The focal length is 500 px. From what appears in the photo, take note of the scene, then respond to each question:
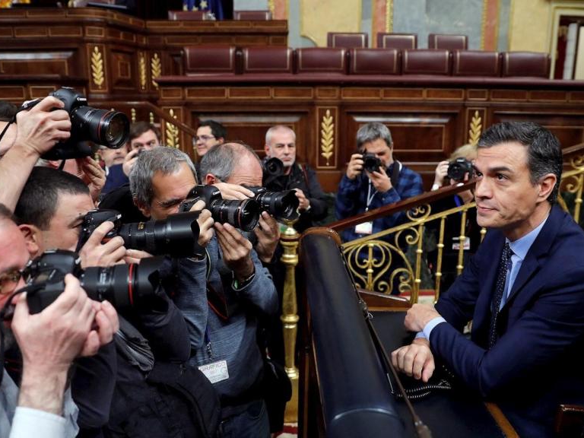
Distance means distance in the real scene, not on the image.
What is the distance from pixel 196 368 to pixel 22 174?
66cm

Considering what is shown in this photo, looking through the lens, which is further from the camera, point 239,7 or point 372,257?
point 239,7

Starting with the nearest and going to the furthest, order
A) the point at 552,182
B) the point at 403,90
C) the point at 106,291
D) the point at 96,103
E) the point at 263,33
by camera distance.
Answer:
the point at 106,291, the point at 552,182, the point at 403,90, the point at 96,103, the point at 263,33

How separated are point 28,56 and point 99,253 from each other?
6.26 metres

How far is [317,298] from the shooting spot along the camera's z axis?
989 millimetres

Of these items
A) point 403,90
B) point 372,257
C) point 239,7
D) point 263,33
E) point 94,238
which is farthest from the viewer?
point 239,7

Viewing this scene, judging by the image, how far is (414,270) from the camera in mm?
3879

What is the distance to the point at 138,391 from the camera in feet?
3.82

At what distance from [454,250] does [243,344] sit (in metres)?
1.87

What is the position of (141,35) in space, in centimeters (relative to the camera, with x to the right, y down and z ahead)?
(-208, -255, 691)

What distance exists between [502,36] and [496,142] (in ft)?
27.7

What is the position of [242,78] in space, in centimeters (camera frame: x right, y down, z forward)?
(-47, -135, 477)

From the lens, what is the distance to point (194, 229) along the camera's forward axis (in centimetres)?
119

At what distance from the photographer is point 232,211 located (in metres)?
1.37

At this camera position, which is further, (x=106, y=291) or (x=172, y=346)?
(x=172, y=346)

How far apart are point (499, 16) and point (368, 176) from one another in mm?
7480

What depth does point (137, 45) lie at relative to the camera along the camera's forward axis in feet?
22.4

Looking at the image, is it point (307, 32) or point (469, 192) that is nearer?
point (469, 192)

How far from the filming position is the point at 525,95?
4.98 m

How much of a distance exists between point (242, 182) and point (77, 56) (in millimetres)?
5260

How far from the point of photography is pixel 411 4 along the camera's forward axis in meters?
8.57

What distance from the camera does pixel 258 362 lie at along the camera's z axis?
1565 mm

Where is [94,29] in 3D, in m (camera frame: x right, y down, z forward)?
(-2.41, -2.32, 6.09)
